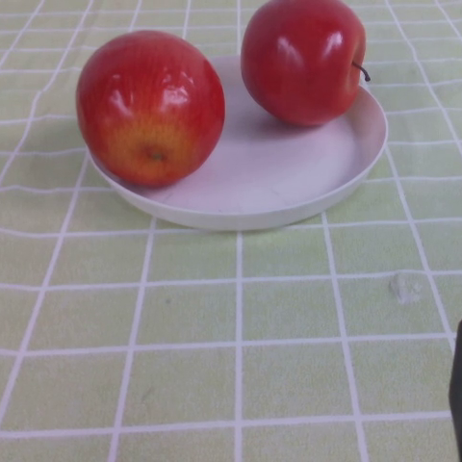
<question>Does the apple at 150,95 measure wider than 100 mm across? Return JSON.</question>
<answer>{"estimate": false}</answer>
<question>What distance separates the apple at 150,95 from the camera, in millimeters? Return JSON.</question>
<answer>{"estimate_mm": 296}</answer>
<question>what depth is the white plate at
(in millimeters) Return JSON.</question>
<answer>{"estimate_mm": 362}</answer>
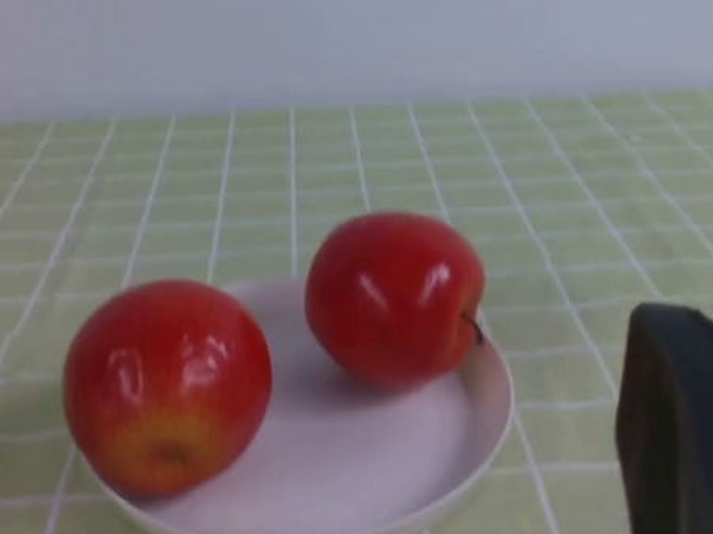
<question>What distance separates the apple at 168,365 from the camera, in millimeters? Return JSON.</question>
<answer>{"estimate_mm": 349}</answer>
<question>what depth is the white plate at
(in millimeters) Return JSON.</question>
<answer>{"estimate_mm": 400}</answer>
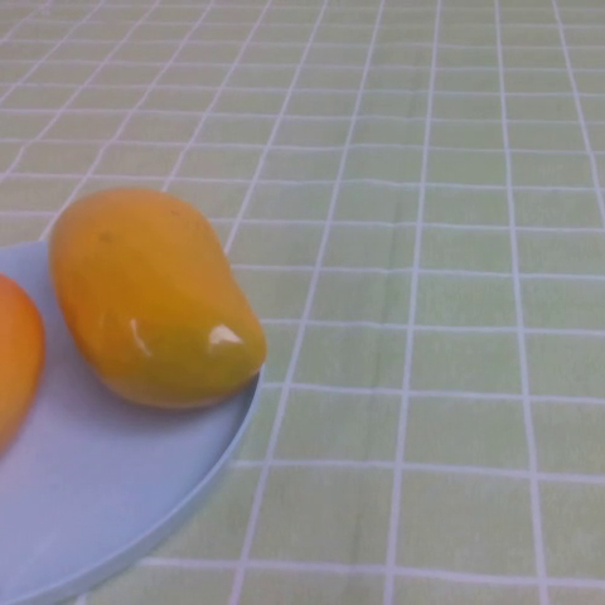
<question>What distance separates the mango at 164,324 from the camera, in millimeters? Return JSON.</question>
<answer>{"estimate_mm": 278}</answer>
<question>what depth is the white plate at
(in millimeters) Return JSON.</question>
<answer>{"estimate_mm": 284}</answer>
